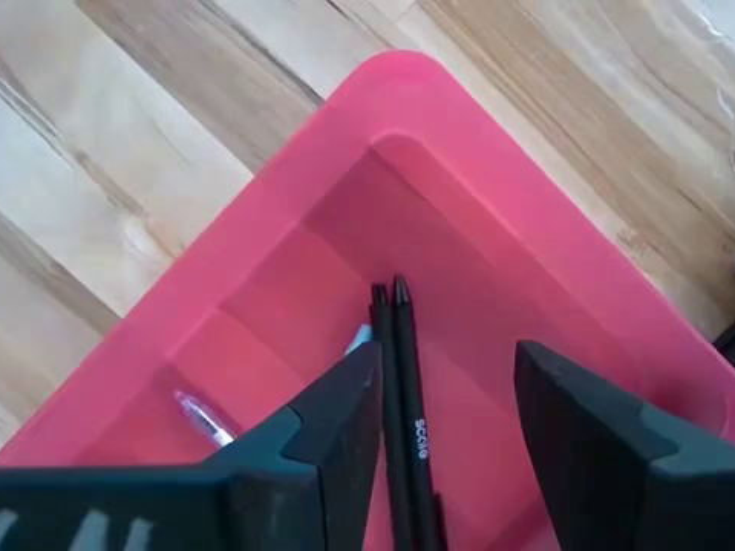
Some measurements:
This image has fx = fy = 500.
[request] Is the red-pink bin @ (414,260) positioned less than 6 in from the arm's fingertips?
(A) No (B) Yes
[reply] (B)
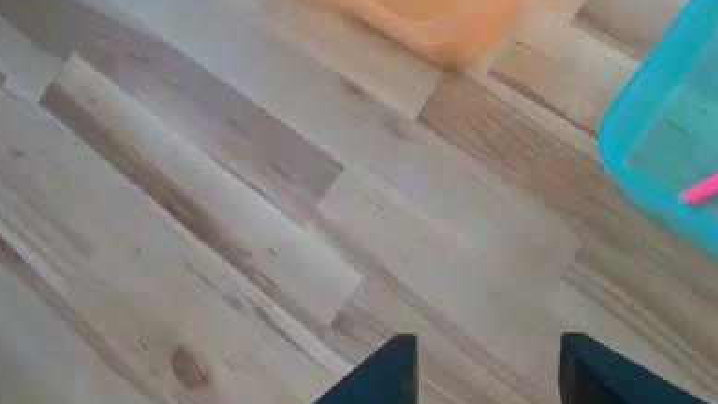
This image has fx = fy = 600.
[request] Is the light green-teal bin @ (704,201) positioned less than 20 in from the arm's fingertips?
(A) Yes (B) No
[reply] (A)
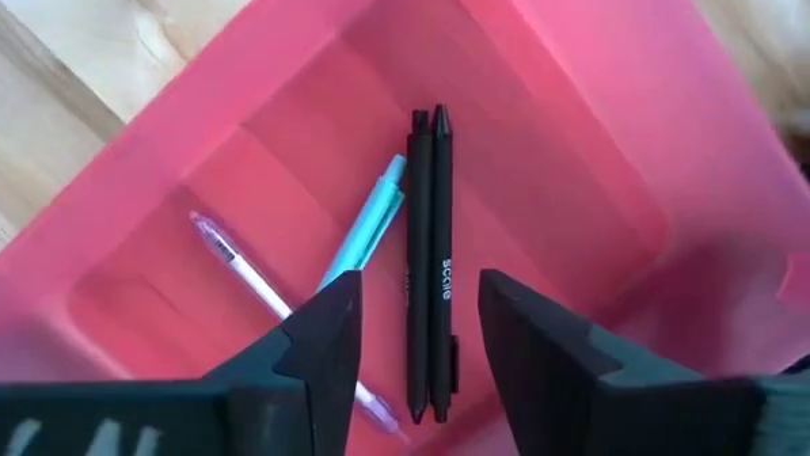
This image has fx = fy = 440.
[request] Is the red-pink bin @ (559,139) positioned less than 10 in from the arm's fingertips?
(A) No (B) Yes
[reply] (B)
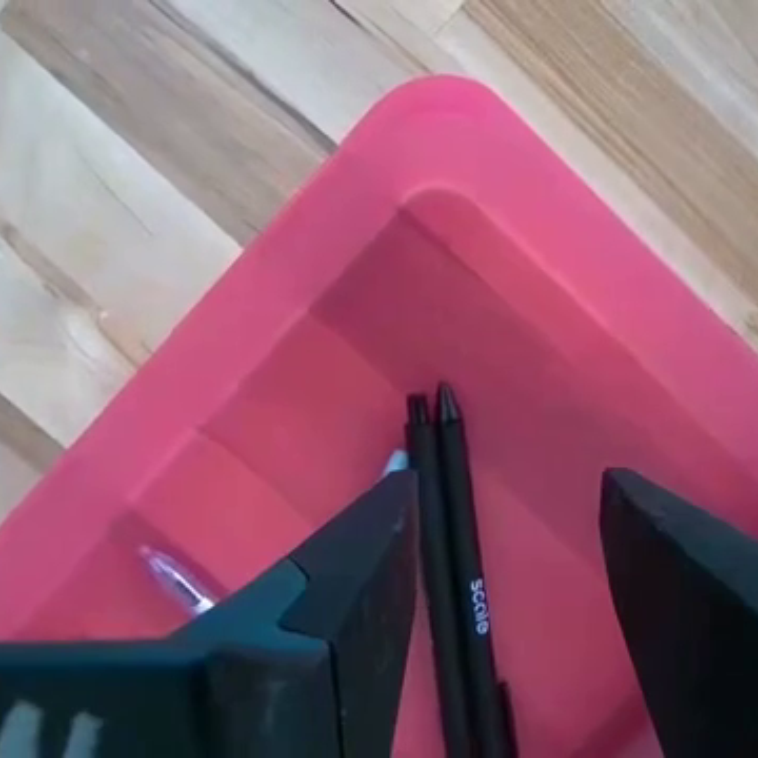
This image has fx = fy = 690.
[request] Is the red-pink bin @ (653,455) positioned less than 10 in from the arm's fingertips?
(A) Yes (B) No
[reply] (A)
